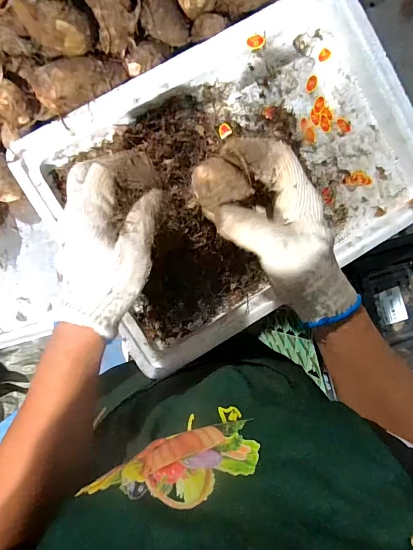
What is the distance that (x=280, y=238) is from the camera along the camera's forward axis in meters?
0.265

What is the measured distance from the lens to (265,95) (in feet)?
1.560

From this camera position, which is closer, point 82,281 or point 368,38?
point 82,281

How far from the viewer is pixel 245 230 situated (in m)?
0.269

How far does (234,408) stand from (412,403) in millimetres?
161

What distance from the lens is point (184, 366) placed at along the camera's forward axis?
406mm

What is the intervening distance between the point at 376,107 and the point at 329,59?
0.084 meters

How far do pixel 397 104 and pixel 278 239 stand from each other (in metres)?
0.323

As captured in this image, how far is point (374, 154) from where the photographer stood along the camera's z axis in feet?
1.568

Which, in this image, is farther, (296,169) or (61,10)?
(61,10)

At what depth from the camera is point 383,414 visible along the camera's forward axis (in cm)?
30.2

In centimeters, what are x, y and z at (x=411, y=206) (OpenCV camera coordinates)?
(26.0, -8.4, 45.4)

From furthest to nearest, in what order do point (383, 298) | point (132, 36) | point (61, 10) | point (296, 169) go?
point (383, 298)
point (132, 36)
point (61, 10)
point (296, 169)

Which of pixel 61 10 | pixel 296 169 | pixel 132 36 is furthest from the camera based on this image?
pixel 132 36

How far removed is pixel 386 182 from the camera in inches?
18.78

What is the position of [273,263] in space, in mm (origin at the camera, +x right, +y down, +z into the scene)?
(51, -7, 271)

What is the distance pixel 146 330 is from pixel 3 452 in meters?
0.198

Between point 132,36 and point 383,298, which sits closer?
point 132,36

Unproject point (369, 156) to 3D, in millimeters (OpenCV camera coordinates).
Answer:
(213, -151, 478)

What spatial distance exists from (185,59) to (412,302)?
52.0 cm

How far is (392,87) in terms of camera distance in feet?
1.494

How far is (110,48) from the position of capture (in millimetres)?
442

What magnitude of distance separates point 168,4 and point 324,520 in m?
0.499
